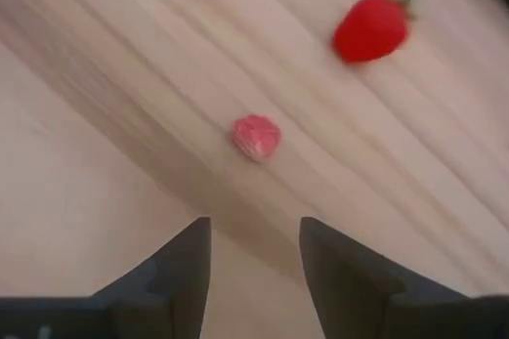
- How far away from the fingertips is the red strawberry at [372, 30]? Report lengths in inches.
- 6.3 inches.
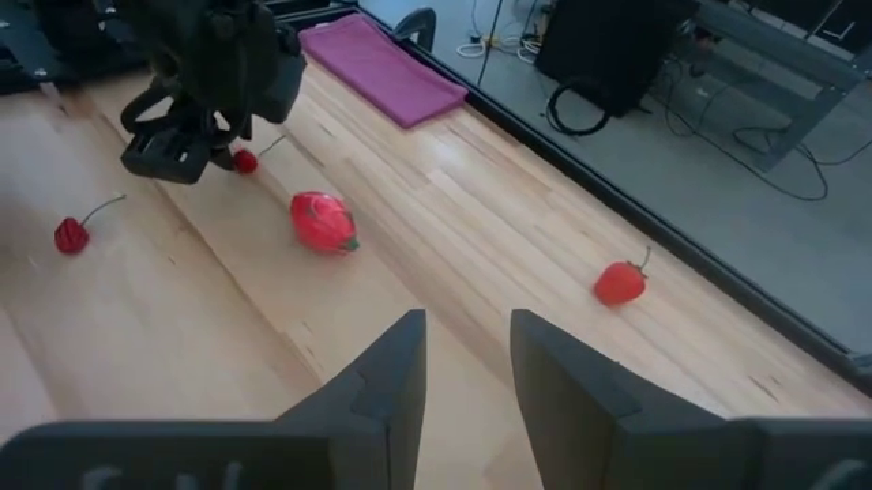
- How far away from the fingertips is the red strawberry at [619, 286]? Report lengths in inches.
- 14.1 inches.
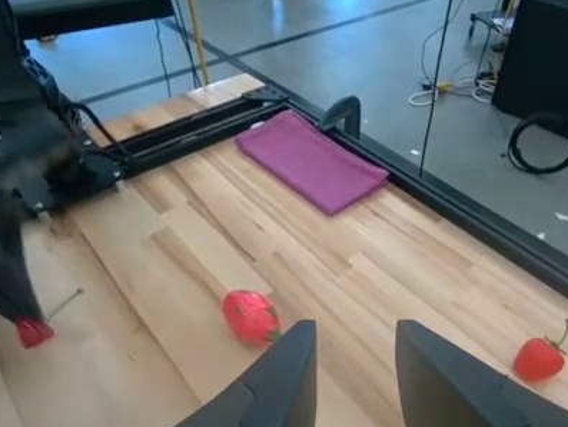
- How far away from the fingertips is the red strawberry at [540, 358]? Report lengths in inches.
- 15.8 inches.
